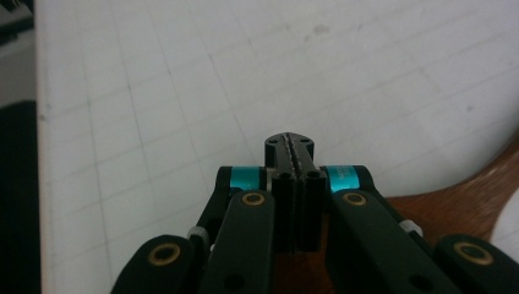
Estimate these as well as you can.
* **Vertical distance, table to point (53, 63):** 0 mm
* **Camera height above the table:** 112 mm
